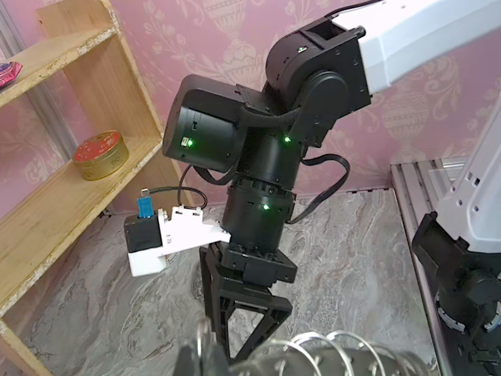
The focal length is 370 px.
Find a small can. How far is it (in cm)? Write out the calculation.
Pixel: (103, 154)
Edge pixels: (77, 168), (125, 144)
Size in pixels = sqrt((125 - 77)**2 + (168 - 144)**2) = 54 px
True size ~ 9.4 cm
Depth = focal length * true size / size in pixels = 370 * 9.4 / 54 = 64.4 cm
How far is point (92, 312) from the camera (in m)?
0.720
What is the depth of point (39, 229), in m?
0.601
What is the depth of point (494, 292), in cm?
40.2
